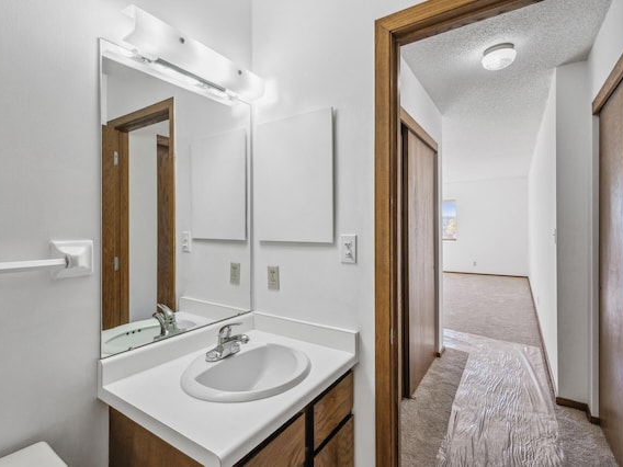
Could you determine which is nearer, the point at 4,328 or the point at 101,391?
the point at 4,328

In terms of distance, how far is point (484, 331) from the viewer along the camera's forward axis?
391 cm

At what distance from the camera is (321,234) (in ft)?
4.47

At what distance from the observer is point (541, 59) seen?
222 cm

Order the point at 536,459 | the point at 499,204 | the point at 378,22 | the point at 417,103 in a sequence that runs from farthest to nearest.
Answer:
the point at 499,204, the point at 417,103, the point at 536,459, the point at 378,22

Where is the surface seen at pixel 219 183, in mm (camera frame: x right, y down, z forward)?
(-429, -232, 1527)

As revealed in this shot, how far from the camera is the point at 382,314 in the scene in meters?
1.23

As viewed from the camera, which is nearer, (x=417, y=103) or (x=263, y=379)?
(x=263, y=379)

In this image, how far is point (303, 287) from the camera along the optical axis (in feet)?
4.69

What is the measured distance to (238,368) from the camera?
4.10 ft

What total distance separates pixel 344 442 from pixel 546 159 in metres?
3.15

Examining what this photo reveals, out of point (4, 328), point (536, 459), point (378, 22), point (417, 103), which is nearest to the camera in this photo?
point (4, 328)

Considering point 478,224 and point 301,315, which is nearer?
point 301,315

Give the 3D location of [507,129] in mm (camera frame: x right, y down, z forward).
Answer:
(2236, -1186, 3862)

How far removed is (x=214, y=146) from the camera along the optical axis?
1.50 metres

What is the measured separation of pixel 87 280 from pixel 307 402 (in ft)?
2.54

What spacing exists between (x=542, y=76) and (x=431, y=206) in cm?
124

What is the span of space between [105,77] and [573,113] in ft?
8.89

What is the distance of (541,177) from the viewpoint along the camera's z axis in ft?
12.9

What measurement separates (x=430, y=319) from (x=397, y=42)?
7.95 feet

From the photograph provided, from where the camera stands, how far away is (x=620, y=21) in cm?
157

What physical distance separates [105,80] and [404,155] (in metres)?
1.83

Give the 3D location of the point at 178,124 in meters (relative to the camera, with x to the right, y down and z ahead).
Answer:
(-0.55, -0.44, 1.33)
